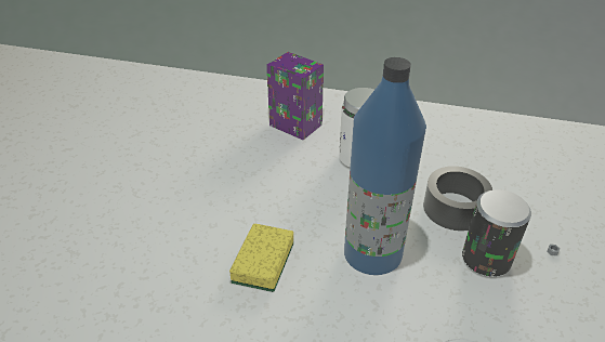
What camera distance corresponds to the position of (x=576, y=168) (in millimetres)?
944

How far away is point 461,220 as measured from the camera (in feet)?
2.648

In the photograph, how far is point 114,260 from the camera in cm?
78.1

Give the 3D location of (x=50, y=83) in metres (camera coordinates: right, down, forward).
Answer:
(-0.516, -0.178, 1.155)

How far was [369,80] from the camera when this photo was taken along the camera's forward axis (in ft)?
8.844

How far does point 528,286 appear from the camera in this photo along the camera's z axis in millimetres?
735

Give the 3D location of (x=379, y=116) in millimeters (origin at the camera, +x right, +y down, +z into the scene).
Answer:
(88, -62, 606)

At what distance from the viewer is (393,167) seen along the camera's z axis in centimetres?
62.9

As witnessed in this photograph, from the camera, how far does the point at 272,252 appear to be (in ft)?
2.471

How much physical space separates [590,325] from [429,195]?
0.958 feet

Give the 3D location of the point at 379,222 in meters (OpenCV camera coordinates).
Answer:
(0.100, 0.067, 0.687)

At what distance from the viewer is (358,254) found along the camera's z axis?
74.0cm

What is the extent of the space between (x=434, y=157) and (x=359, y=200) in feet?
1.112

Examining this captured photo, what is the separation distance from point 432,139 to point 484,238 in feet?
1.115

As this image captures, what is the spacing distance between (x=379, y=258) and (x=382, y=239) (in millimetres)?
37

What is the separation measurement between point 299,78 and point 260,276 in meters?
0.370

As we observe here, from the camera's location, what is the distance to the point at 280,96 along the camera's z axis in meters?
0.981
